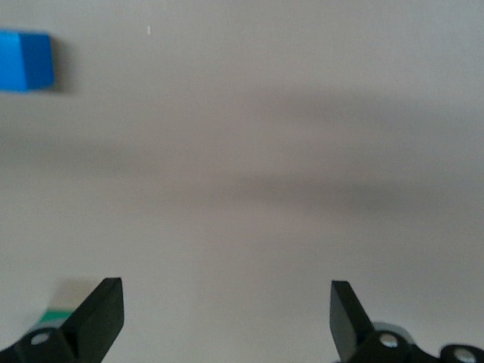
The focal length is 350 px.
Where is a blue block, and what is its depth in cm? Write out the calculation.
Location: (7, 60)
Edge pixels: (4, 90), (8, 30)
Apparent span = √((8 - 4)² + (90 - 30)²) = 60 px
Physical span ≈ 5.1 cm
Distance from the camera = focal length × physical span / apparent span = 350 × 5.1 / 60 = 29.7 cm
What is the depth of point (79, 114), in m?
0.363
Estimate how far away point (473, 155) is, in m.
0.395
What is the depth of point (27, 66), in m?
0.306
